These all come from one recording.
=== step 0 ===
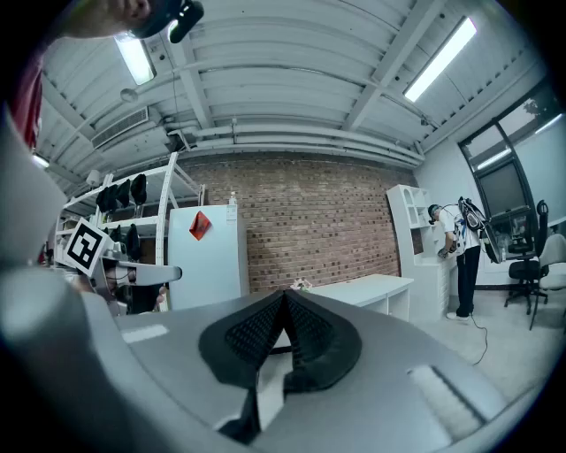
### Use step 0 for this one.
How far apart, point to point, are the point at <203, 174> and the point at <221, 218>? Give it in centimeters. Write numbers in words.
one hundred twelve centimetres

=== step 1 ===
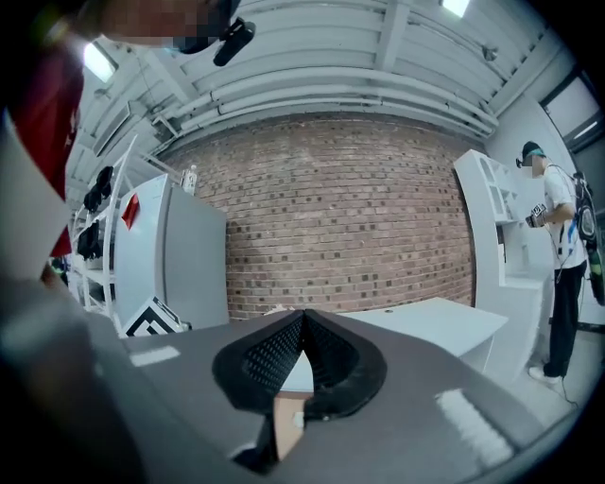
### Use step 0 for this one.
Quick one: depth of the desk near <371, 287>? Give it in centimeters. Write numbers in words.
one hundred three centimetres

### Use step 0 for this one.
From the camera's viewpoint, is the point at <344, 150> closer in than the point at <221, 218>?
no

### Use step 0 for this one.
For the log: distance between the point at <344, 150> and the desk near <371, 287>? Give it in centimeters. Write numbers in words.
one hundred seventy-eight centimetres

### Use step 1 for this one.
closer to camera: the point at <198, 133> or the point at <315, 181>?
the point at <315, 181>

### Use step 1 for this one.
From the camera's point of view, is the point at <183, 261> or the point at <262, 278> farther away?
the point at <262, 278>

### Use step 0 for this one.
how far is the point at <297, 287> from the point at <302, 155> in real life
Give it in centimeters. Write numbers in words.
one hundred sixty-seven centimetres

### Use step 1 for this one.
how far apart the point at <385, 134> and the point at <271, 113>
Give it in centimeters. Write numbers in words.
one hundred thirteen centimetres

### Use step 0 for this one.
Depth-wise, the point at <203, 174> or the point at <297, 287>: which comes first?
the point at <297, 287>

